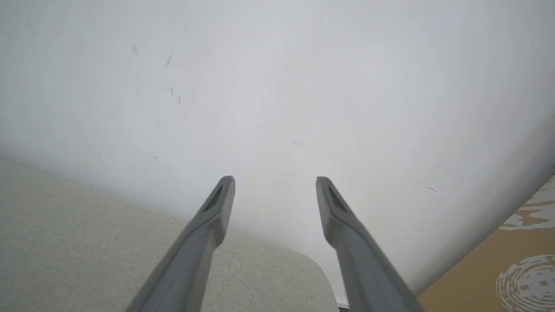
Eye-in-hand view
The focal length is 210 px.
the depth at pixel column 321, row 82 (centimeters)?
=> The depth is 41.9 cm.
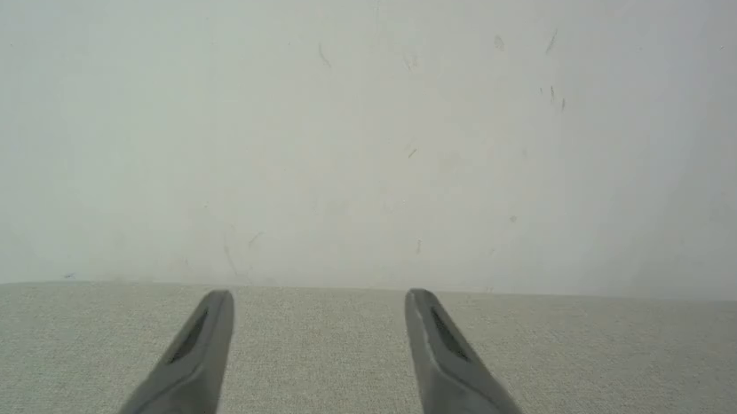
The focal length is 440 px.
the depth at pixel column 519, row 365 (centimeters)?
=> The depth is 33.7 cm.
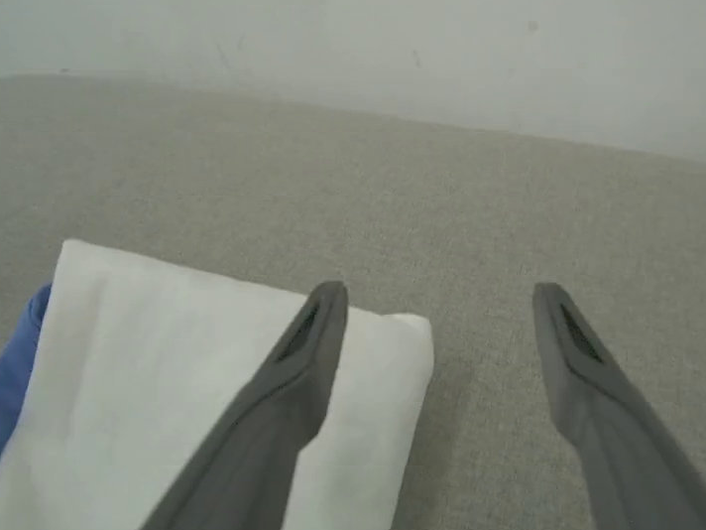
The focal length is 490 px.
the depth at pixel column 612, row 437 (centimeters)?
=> The depth is 6.9 cm.
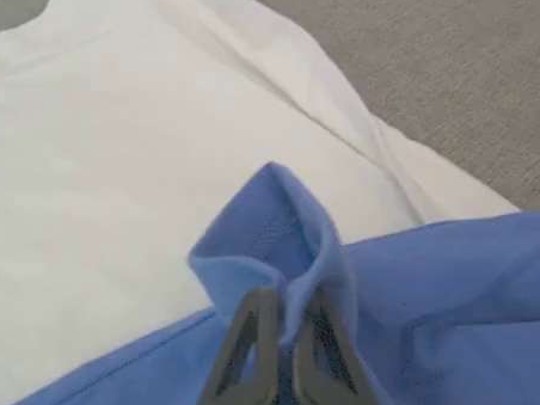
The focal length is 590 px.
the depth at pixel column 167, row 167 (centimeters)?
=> The depth is 22.4 cm.
